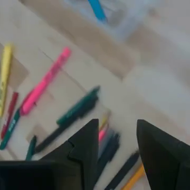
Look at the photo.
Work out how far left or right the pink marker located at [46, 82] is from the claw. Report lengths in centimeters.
10.3 centimeters left

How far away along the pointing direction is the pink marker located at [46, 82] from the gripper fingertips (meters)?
0.177 meters

